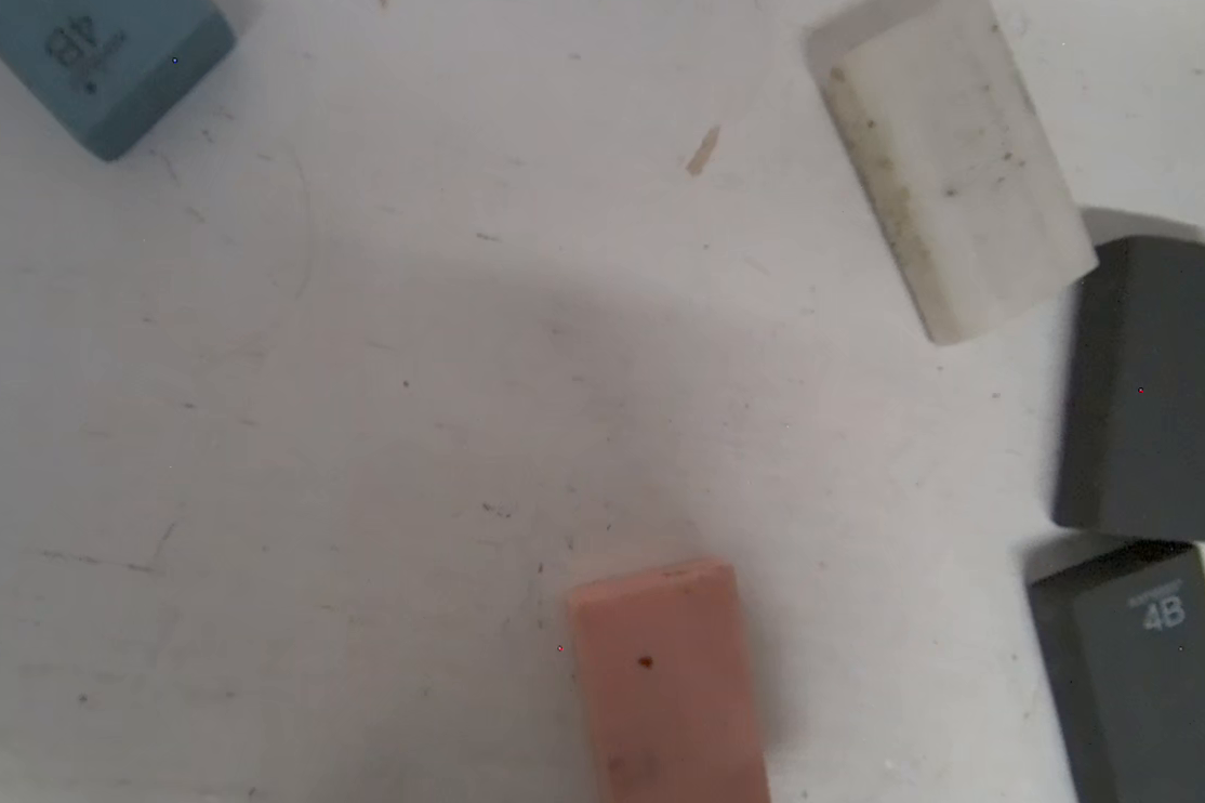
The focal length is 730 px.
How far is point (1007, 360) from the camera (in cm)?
11.9
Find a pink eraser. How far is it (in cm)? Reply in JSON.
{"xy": [654, 624], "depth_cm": 10.6}
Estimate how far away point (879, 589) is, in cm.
11.8
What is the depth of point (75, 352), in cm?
10.3
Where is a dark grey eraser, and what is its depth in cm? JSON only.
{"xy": [1167, 305], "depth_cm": 11.3}
